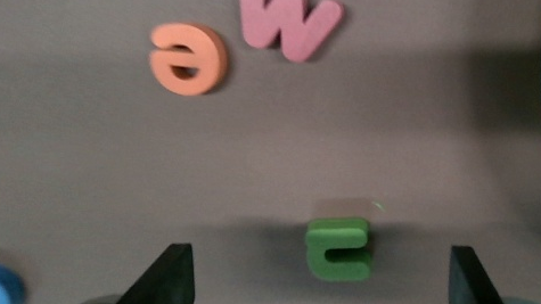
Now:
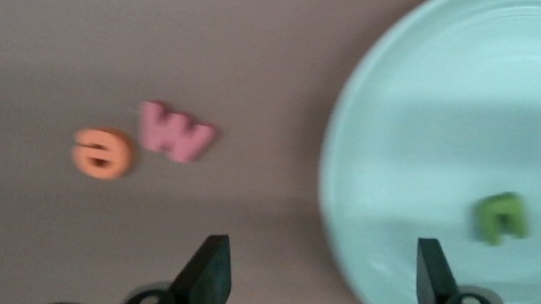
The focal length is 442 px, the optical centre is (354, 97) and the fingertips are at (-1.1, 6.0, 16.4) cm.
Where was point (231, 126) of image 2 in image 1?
[364, 4]
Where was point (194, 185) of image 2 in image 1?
[316, 95]
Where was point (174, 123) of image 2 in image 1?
[285, 2]
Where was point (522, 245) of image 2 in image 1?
out of view
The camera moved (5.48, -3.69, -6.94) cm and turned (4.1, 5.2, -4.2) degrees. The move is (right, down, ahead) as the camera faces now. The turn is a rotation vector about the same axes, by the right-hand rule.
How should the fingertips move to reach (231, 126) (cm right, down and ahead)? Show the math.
Same point in image 1: (364, 4)
Lens distortion: small
With the camera's turn undone = (364, 4) rotated by (-4.1, -5.2, 4.2) degrees = (330, 36)
Disparity in x = 330 - 231 = 99 px
Pixels from centre = 330 - 354 = -24 px
Depth = (focal length * move right - pixels from centre * move ahead) / disparity = (442 * 5.48 - (-24) * (-6.94)) / 99 = (2422.16 - 166.56) / 99 = 2255.6 / 99 = 22.8 cm
Right of the camera = (x - centre x) * depth / focal length = (231 - 354) * 22.8 / 442 = -6.3 cm
Down from the camera = (y - centre y) * depth / focal length = (126 - 97) * 22.8 / 442 = 1.5 cm
From the fingertips = (right, down, depth) - fingertips = (-6.3, 1.5, 22.8) - (-1.1, 6.0, 16.4) = (-5.2, -4.5, 6.4) cm
Between the fingers? no
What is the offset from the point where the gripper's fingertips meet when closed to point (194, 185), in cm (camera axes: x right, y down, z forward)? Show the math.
Same point in image 1: (316, 95)
Lens distortion: small
With the camera's turn undone = (316, 95) rotated by (-4.1, -5.2, 4.2) degrees = (274, 123)
Disparity in x = 274 - 194 = 80 px
Pixels from centre = 274 - 354 = -80 px
Depth = (focal length * move right - pixels from centre * move ahead) / disparity = (442 * 5.48 - (-80) * (-6.94)) / 80 = (2422.16 - 555.2) / 80 = 1866.96 / 80 = 23.3 cm
Right of the camera = (x - centre x) * depth / focal length = (194 - 354) * 23.3 / 442 = -8.4 cm
Down from the camera = (y - centre y) * depth / focal length = (185 - 97) * 23.3 / 442 = 4.6 cm
From the fingertips = (right, down, depth) - fingertips = (-8.4, 4.6, 23.3) - (-1.1, 6.0, 16.4) = (-7.3, -1.4, 6.9) cm
Between the fingers? no
